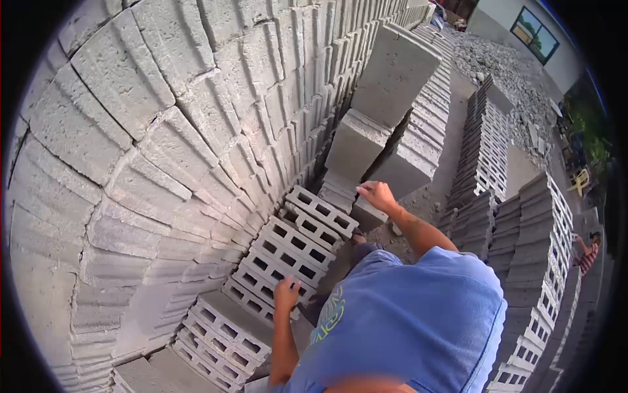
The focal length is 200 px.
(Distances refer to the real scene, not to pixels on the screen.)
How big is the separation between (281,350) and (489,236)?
3.442 feet

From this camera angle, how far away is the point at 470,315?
4.37 inches

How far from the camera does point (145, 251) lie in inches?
13.41

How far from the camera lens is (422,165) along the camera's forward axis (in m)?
0.701

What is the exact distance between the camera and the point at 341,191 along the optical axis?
107.8 cm

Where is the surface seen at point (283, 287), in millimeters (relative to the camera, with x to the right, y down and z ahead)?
(-90, 247, 588)

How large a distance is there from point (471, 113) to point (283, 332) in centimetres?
269.1

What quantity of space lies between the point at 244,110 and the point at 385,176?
0.629 meters

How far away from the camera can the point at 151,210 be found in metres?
0.305

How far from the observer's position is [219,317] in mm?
698

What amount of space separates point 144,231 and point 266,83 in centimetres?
46.7

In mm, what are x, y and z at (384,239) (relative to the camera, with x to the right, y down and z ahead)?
(503, 220, 1339)

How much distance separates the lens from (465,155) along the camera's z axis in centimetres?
138.0

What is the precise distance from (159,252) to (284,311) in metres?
0.380

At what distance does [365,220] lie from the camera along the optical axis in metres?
1.340

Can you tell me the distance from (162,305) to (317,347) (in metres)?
0.613

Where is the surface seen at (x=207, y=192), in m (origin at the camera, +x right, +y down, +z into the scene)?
(-0.275, -0.041, 0.472)

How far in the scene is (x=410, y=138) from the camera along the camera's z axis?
2.406 feet
